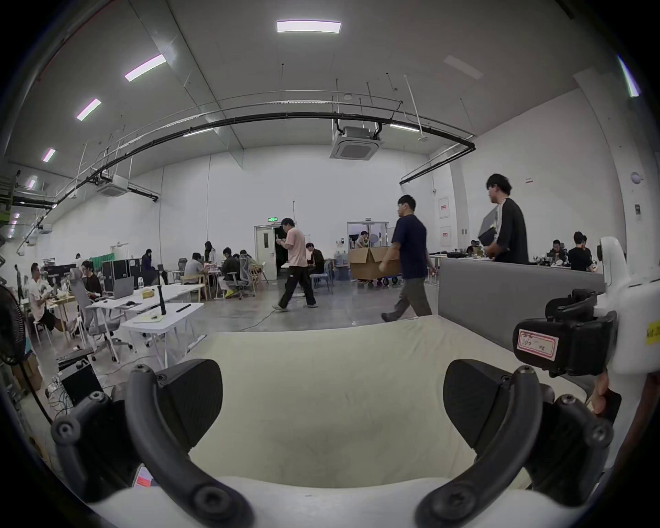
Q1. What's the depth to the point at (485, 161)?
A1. Approximately 5.11 m.

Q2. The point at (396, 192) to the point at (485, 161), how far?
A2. Approximately 3.97 m.

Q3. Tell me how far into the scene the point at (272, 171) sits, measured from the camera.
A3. Approximately 6.79 m.

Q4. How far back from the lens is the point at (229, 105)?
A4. Approximately 3.70 m.

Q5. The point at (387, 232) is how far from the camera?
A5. Approximately 7.69 m.

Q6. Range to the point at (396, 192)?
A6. Approximately 7.58 m.

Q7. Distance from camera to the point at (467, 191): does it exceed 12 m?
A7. No.

